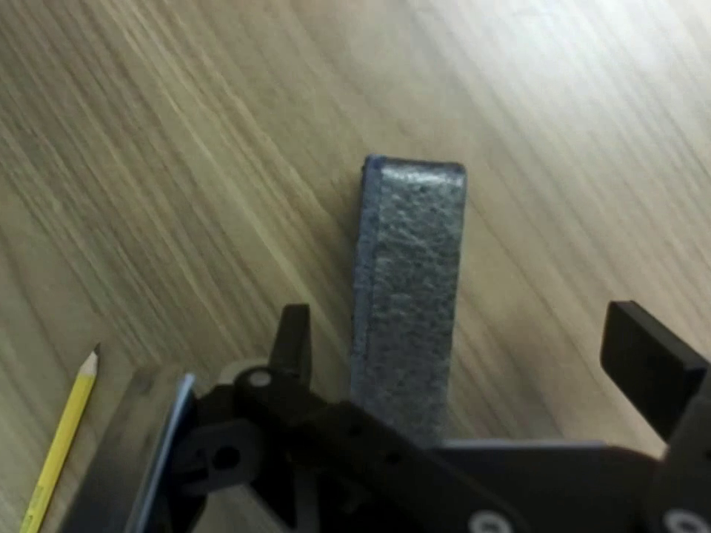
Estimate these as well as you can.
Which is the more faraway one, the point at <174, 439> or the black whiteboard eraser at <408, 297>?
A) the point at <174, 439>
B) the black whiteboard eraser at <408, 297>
B
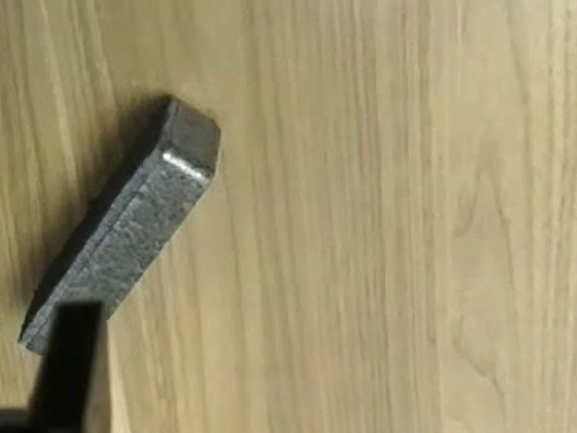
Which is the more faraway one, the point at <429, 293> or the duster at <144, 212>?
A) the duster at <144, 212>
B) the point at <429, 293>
B
